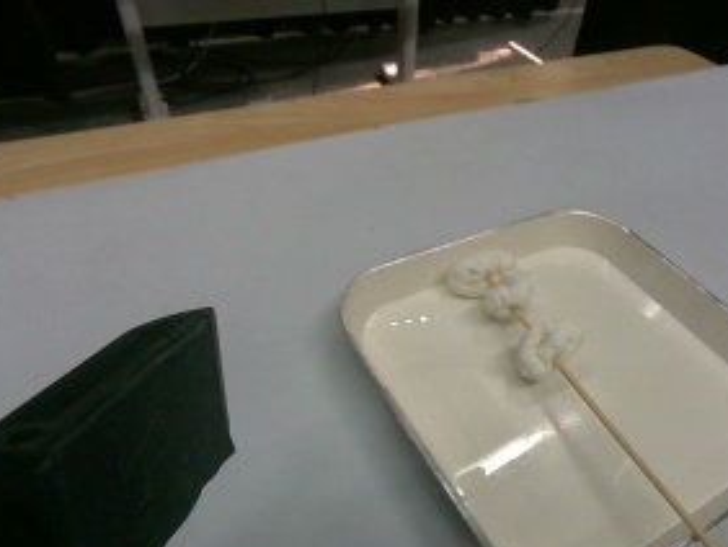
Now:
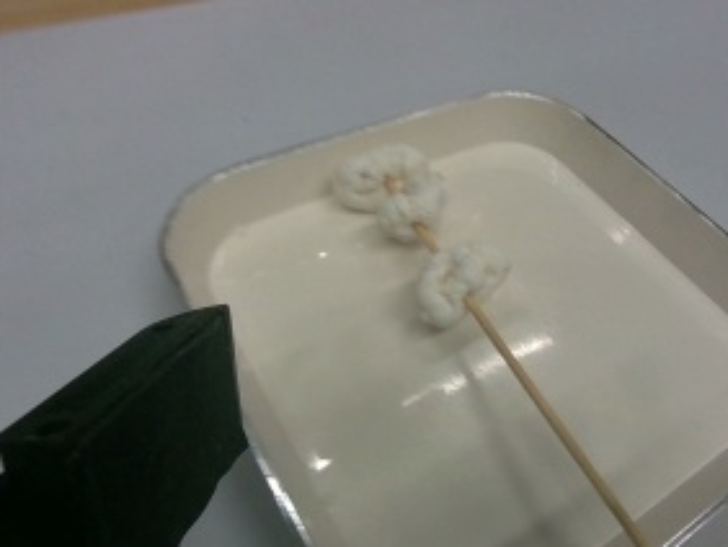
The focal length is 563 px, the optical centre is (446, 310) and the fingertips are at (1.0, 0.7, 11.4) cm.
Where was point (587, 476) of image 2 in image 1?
[651, 481]
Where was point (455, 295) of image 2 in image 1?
[547, 356]
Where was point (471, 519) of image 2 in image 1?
[567, 513]
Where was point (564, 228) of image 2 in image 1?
[617, 311]
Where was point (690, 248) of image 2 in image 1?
[713, 328]
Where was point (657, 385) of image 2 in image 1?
[695, 425]
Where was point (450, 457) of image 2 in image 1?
[549, 471]
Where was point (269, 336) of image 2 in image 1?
[411, 385]
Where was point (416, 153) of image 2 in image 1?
[508, 255]
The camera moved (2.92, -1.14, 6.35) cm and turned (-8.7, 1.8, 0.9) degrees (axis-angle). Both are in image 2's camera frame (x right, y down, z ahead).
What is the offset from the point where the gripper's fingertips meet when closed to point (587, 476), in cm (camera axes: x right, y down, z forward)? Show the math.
In image 1: (651, 481)
Lens distortion: small
Corrected for the turn = (651, 481) rotated by (8.7, -1.8, -0.9) degrees = (627, 387)
Parallax in y = 387 − 476 = -89 px
Pixels from centre = 387 − 310 = 77 px
Depth = (focal length × move down − pixels from centre × move ahead) / parallax = (563 × (-1.14) − 77 × 6.35) / (-89) = (-641.82 − 488.95) / (-89) = -1130.77 / (-89) = 12.7 cm
Right of the camera = (x − centre x) × depth / focal length = (587 − 446) × 12.7 / 563 = 3.2 cm
Down from the camera = (y − centre y) × depth / focal length = (476 − 310) × 12.7 / 563 = 3.7 cm
Offset = (right, down, depth) − fingertips = (3.2, 3.7, 12.7) − (1.0, 0.7, 11.4) = (2.2, 3.0, 1.3) cm
Would the fingertips close on that exact spot? no
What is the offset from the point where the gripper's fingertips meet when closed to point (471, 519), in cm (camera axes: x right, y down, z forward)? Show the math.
In image 1: (567, 513)
Lens distortion: small
Corrected for the turn = (567, 513) rotated by (8.7, -1.8, -0.9) degrees = (546, 418)
Parallax in y = 418 − 519 = -101 px
Pixels from centre = 418 − 310 = 108 px
Depth = (focal length × move down − pixels from centre × move ahead) / parallax = (563 × (-1.14) − 108 × 6.35) / (-101) = (-641.82 − 685.8) / (-101) = -1327.62 / (-101) = 13.1 cm
Right of the camera = (x − centre x) × depth / focal length = (471 − 446) × 13.1 / 563 = 0.6 cm
Down from the camera = (y − centre y) × depth / focal length = (519 − 310) × 13.1 / 563 = 4.9 cm
Offset = (right, down, depth) − fingertips = (0.6, 4.9, 13.1) − (1.0, 0.7, 11.4) = (-0.4, 4.2, 1.7) cm
Would the fingertips close on that exact spot? no
